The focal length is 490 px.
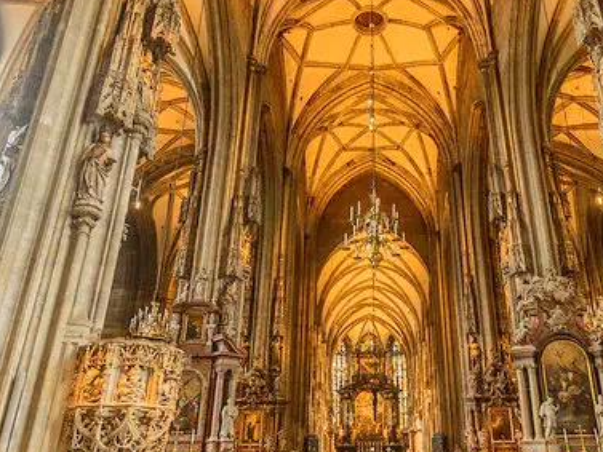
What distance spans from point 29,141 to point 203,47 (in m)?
10.5

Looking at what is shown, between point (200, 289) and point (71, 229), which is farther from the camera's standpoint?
point (200, 289)

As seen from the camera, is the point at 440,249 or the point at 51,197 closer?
the point at 51,197

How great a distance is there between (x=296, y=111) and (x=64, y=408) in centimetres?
2020

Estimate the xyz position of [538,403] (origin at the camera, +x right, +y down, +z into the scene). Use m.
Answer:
(6.08, 4.55, 11.46)

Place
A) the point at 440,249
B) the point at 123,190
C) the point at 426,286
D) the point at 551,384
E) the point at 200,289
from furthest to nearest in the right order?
the point at 426,286 > the point at 440,249 > the point at 200,289 > the point at 551,384 > the point at 123,190

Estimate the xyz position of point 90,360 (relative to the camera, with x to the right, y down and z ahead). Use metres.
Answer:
(-2.63, 1.74, 6.61)

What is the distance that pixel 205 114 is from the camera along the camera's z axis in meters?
16.9

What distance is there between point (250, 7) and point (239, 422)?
14.6 metres

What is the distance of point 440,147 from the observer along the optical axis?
23936mm

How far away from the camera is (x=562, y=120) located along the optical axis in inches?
818

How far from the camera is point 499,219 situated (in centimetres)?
1482

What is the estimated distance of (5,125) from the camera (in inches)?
684

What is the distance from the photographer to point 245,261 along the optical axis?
53.6ft

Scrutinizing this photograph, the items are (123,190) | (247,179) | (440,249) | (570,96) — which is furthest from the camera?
(440,249)

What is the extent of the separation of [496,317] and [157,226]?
1787cm

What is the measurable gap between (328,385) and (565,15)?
3305 cm

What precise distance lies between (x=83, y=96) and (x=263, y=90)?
11826 mm

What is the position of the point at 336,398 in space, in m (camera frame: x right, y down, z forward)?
(3.43, 15.71, 43.23)

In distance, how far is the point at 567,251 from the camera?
13092 mm

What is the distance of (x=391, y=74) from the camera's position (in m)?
24.1

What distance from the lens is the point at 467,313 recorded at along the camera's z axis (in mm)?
19439
